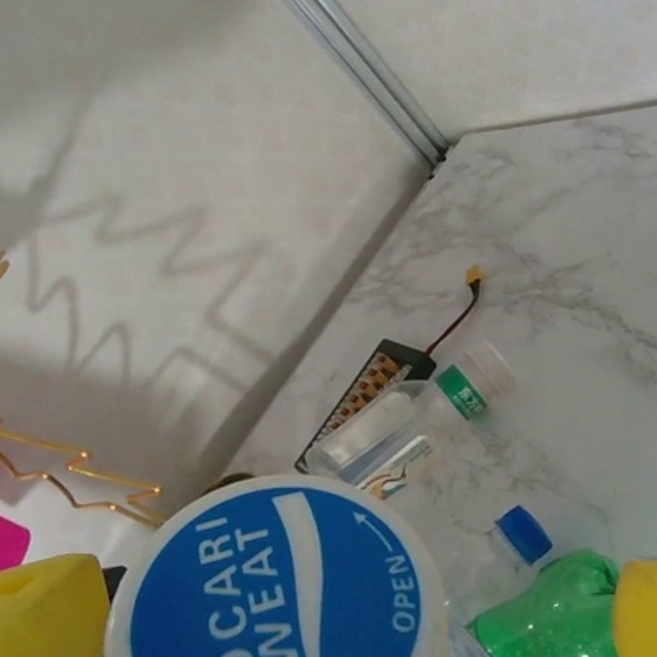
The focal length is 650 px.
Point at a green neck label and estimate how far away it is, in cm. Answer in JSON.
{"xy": [454, 385], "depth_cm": 45.9}
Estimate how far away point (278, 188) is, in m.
0.75
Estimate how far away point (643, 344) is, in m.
0.42
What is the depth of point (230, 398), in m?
0.76
